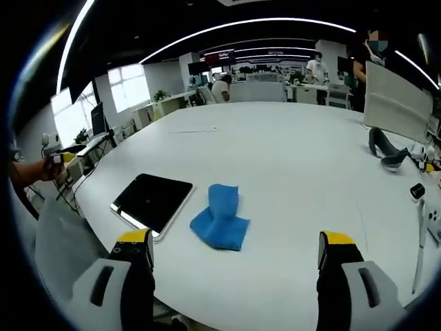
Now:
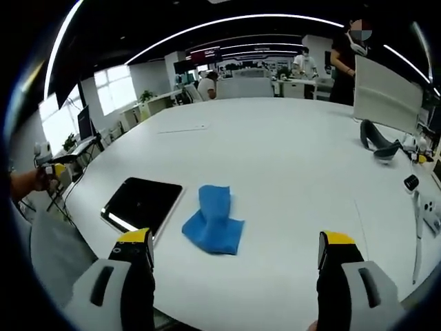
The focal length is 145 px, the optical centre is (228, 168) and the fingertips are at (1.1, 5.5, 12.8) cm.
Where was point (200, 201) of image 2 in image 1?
[209, 199]
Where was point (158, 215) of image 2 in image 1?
[167, 211]
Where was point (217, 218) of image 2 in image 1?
[225, 215]
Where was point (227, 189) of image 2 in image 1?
[235, 189]
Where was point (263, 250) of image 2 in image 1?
[266, 249]
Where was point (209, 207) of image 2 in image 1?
[217, 205]
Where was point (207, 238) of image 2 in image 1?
[213, 234]
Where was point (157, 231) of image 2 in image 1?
[165, 226]
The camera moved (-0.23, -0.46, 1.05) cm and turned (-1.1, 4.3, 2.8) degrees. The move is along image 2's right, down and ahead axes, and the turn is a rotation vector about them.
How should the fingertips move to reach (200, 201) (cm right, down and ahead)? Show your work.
Same point in image 1: (209, 199)
Lens distortion: small
Corrected for the turn = (209, 199) rotated by (1.1, -4.3, -2.8) degrees = (199, 198)
Shift in y = 198 − 201 = -3 px, too small to triangulate
Depth ≈ 24.6 cm
Right of the camera ≈ -4.8 cm
Down from the camera ≈ 5.9 cm
From the fingertips = (right, down, depth) − fingertips = (-4.8, 5.9, 24.6) − (1.1, 5.5, 12.8) = (-5.9, 0.4, 11.8) cm
Is that point where the fingertips would close? no
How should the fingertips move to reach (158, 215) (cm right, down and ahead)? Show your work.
Same point in image 1: (167, 211)
Lens distortion: too large to triangulate
Depth ≈ 24.7 cm
Right of the camera ≈ -13.6 cm
Down from the camera ≈ 9.2 cm
From the fingertips = (right, down, depth) − fingertips = (-13.6, 9.2, 24.7) − (1.1, 5.5, 12.8) = (-14.7, 3.7, 11.9) cm
Is that point where the fingertips would close? no
